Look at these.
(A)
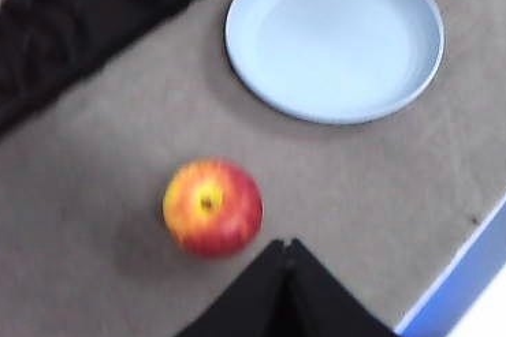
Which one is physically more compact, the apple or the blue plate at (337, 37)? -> The apple
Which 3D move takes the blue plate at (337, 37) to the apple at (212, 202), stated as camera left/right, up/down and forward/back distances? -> Left 4.0 in; down 5.6 in; back 5.2 in
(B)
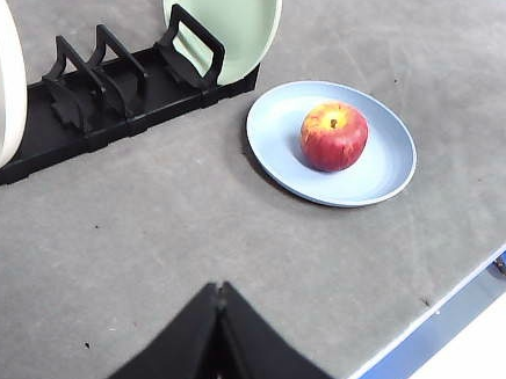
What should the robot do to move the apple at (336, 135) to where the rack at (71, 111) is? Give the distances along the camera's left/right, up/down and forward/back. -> Left 11.5 in; up 1.2 in; forward 0.8 in
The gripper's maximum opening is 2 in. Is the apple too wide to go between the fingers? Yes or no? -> Yes
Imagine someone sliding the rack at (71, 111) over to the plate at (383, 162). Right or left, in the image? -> Right
